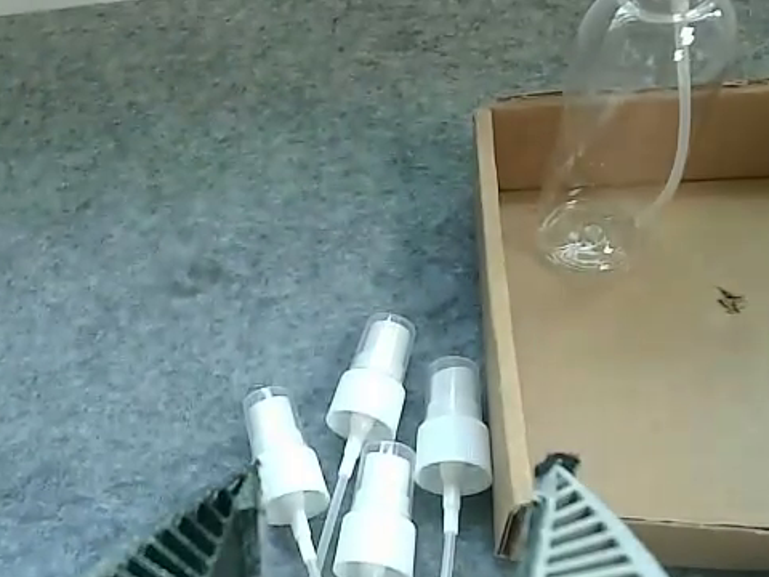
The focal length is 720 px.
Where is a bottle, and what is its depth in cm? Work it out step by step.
Position in the image: (609, 180)
Edges: (563, 111), (690, 143)
Size in the image = √((690 − 563)² + (143 − 111)²) = 131 px
True size ≈ 4.2 cm
Distance from the camera = focal length × true size / size in the image = 720 × 4.2 / 131 = 23.1 cm
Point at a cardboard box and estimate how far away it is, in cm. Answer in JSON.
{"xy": [627, 372], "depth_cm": 23.7}
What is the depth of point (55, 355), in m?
0.28
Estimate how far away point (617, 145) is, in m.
0.22
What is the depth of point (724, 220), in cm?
26.2
